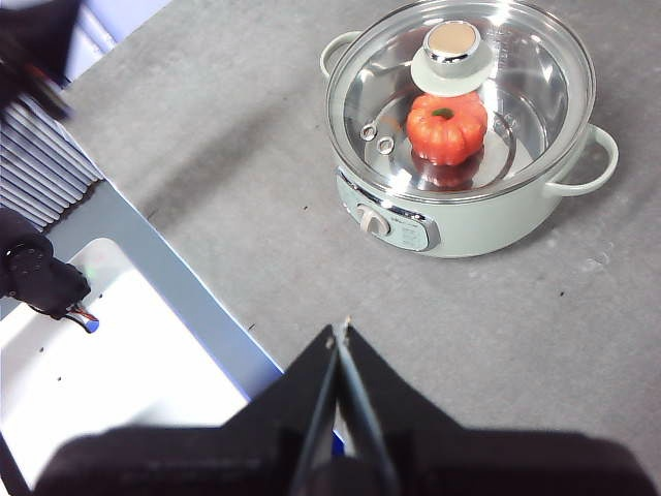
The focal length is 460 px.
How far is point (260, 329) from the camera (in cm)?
51.7
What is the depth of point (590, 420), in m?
0.417
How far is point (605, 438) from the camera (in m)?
0.408
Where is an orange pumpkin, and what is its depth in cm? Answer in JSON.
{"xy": [446, 126], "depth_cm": 45.0}
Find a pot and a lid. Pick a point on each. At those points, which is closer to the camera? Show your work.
Pot: pixel (485, 217), depth ≈ 40.3 cm
Lid: pixel (537, 93), depth ≈ 46.6 cm
Compare the depths: 40.3 < 46.6
Closer to the camera: pot
